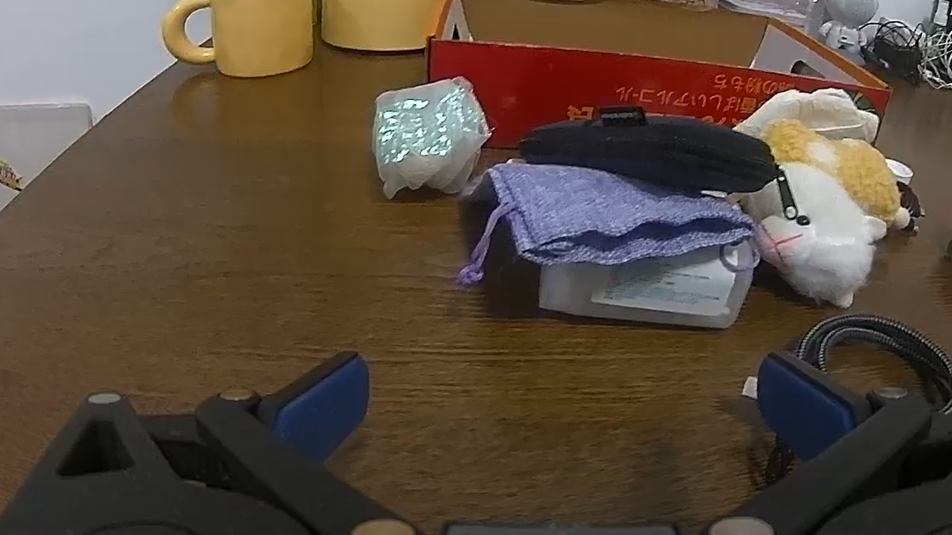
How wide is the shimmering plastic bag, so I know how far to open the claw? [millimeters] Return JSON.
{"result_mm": 59}
